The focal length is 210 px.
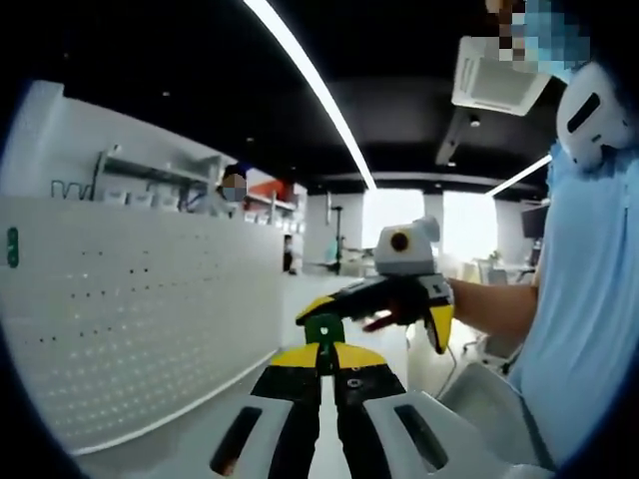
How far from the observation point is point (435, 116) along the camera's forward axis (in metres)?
2.256

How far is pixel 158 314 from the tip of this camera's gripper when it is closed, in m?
0.281

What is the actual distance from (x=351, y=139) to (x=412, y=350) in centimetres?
287.2

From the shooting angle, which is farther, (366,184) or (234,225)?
(366,184)

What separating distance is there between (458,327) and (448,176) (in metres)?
3.137

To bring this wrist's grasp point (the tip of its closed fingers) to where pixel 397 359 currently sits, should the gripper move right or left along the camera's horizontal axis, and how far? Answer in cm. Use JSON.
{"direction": "right", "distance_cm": 22.0}

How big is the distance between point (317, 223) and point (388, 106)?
336.5 centimetres

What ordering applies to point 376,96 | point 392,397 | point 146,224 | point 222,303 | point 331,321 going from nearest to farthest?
point 392,397, point 331,321, point 146,224, point 222,303, point 376,96

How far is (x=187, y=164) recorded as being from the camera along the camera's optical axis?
2.438m

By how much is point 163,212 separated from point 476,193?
5.701m

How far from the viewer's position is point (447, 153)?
122.16 inches

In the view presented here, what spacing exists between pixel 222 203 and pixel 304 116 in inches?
72.57

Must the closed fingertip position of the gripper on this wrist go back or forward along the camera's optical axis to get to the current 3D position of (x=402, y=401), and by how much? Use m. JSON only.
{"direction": "back", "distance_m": 0.075}

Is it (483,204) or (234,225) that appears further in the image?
(483,204)

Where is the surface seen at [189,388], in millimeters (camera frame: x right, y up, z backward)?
(-249, -271, -267)

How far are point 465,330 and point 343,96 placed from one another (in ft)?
10.987

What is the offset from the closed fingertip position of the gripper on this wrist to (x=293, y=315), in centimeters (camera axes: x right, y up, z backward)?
(-12.8, -26.7, -76.7)

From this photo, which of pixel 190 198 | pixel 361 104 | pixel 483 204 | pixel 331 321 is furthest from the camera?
pixel 483 204

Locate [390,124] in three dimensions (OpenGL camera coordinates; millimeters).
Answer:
(1026, 1798, -2704)

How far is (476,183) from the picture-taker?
3.866 meters

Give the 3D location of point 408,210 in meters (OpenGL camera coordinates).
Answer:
(2.082, 0.815, -4.779)

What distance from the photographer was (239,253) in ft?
1.391

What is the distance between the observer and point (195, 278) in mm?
316

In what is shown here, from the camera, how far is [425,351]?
1859 millimetres

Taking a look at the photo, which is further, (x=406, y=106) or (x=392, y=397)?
(x=406, y=106)

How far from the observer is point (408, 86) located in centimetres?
177.8

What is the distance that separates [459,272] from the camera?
4114 mm
